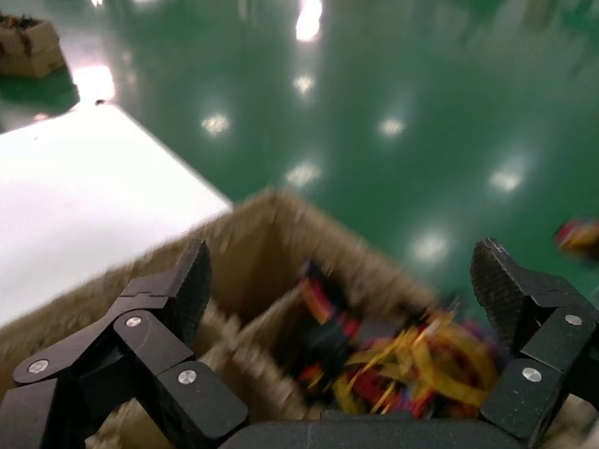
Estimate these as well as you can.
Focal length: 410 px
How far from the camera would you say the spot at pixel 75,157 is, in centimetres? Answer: ~83 centimetres
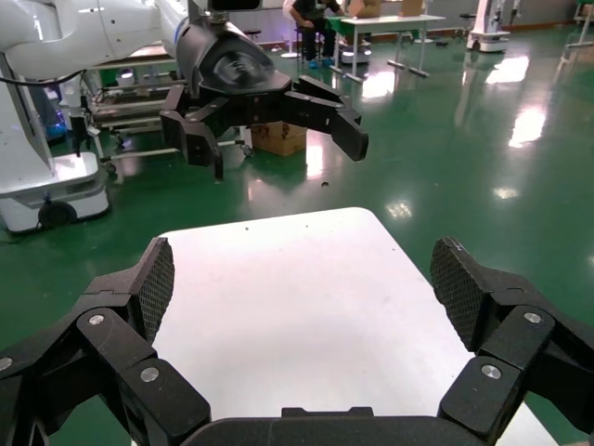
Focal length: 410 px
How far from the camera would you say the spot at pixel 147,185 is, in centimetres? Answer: ~279 centimetres
